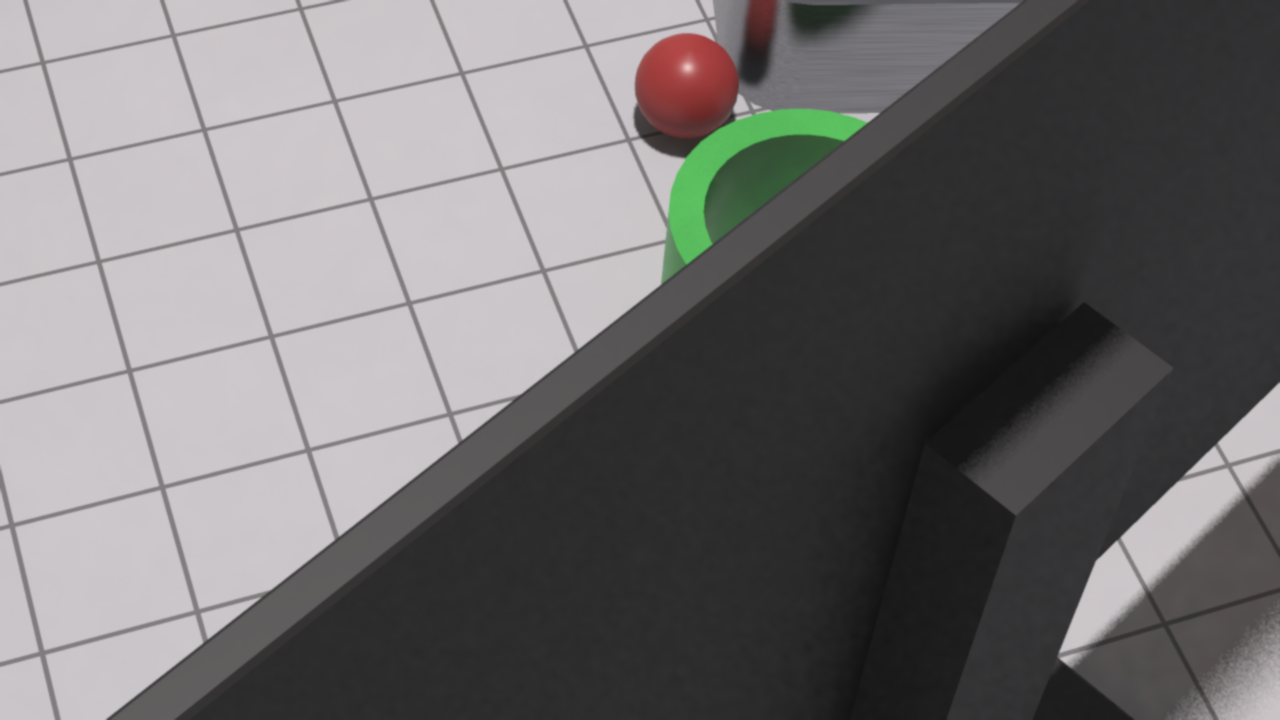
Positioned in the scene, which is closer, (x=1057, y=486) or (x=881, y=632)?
(x=1057, y=486)

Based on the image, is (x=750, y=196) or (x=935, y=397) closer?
(x=935, y=397)

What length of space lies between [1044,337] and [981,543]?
4.8 centimetres

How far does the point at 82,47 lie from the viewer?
940 mm

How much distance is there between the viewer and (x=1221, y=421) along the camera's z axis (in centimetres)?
74.2

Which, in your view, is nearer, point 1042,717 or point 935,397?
point 935,397

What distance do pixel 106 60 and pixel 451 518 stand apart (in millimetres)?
622

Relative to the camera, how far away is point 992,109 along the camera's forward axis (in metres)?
0.422

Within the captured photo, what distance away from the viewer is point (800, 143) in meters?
0.875

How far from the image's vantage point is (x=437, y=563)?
0.364m

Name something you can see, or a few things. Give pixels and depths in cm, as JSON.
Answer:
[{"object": "ball", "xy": [686, 85], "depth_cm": 89.9}]

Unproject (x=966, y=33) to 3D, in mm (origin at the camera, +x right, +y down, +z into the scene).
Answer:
(123, -123, 910)

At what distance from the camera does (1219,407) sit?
0.727 metres

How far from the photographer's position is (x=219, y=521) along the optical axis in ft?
2.682

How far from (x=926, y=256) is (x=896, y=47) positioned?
48.2 cm

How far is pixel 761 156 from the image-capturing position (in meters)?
0.875

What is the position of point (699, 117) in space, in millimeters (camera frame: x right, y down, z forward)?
(22, -91, 905)

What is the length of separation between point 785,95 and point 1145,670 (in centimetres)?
26.7
